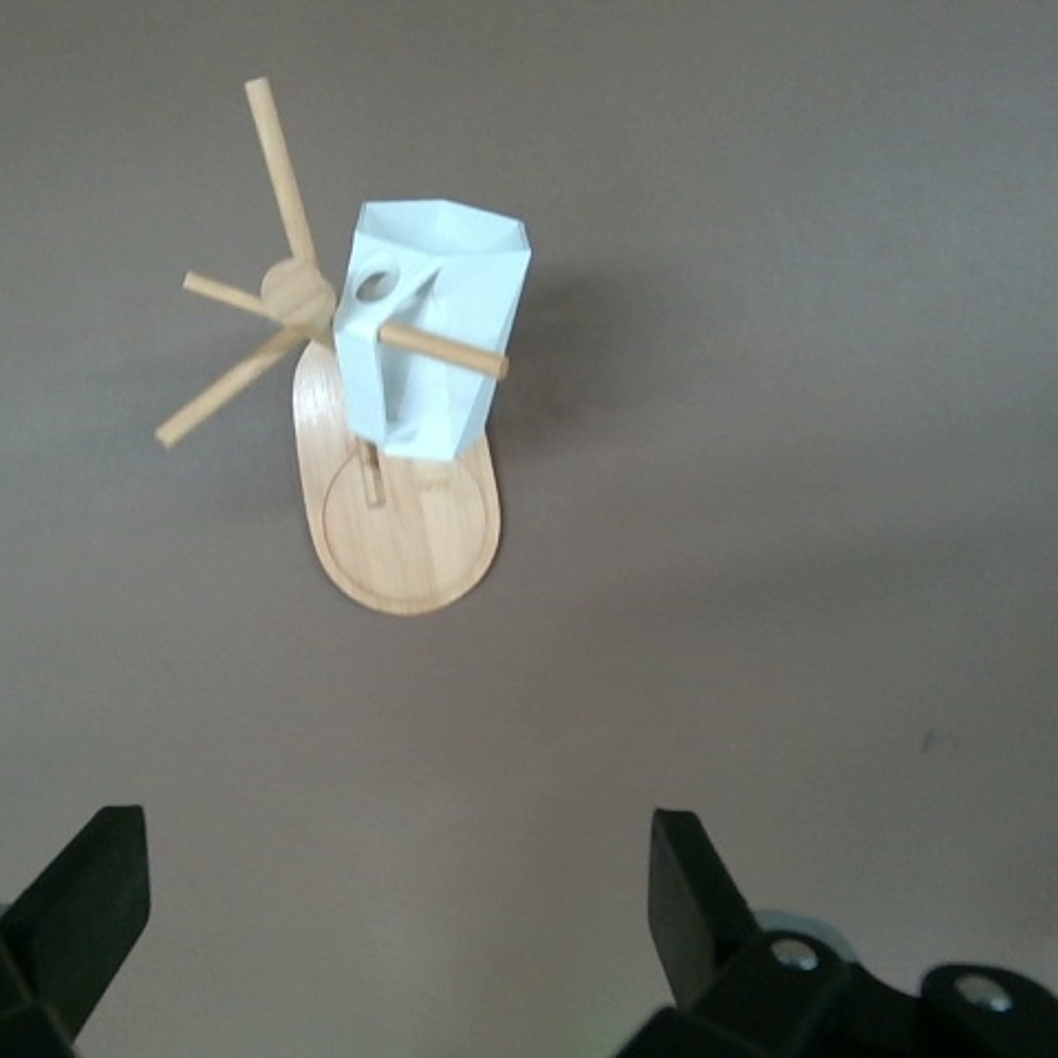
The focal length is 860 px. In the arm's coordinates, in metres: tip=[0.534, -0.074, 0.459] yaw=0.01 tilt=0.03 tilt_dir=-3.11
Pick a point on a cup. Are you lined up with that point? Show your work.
Cup: at (446, 298)
Going straight down, the gripper lands at: (458, 568)
Offset right in the image ≈ 0.003 m
Offset up in the image ≈ 0.145 m
Image right, in the arm's axes = (cos(yaw), sin(yaw)) = (cos(0.01), sin(0.01)) = (1.000, 0.010)
Image up, in the arm's axes = (-sin(yaw), cos(yaw)) = (-0.010, 1.000)
Move = offset right × image right + offset up × image up = 0.003 × (1.000, 0.010) + 0.145 × (-0.010, 1.000) = (0.002, 0.145) m
Goal = tip + move = (0.534, -0.074) + (0.002, 0.145) = (0.536, 0.071) m
Distance to move = √(0.002² + 0.145²) = 0.145 m
Lined up (within 0.02 m)? 0.145 ≥ 0.02, so no
